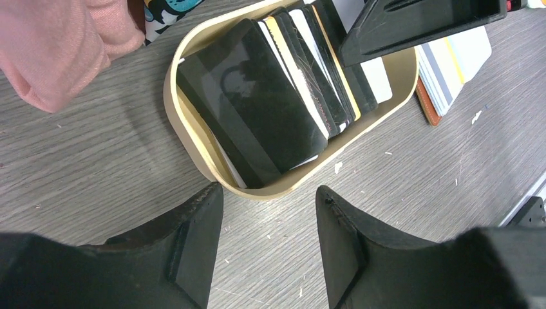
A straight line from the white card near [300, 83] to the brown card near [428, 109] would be 18.2 centimetres long.
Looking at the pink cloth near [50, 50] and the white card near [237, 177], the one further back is the white card.
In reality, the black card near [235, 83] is 5.4 centimetres wide.
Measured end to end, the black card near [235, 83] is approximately 8.5 centimetres.
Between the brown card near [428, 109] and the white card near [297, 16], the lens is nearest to the white card.
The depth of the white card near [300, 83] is 17.3 centimetres.
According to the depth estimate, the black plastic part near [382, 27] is 15.9 centimetres from the camera.
